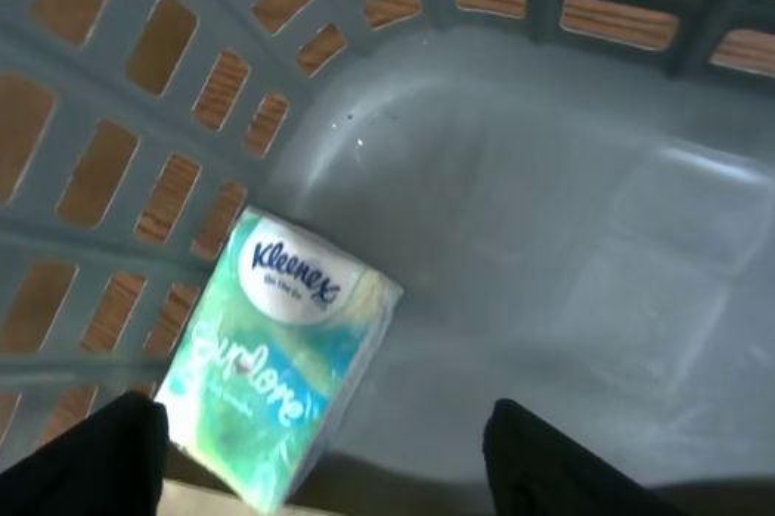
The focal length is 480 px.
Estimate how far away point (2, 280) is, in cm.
10.5
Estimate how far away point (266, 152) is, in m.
0.15
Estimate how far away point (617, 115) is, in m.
0.13
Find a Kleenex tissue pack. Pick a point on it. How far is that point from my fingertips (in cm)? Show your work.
Where the fingertips would meet: at (316, 421), depth ≈ 9.5 cm
Kleenex tissue pack: at (282, 353), depth ≈ 13.6 cm
Ahead = object depth − fingertip depth = 13.6 − 9.5 = 4.1 cm
Right of the fingertips ≈ -1.0 cm
Down from the fingertips ≈ -0.5 cm
Straight-line distance = √(ahead² + right² + down²) = √(4.1² + (-1.0)² + (-0.5)²) = 4.2 cm
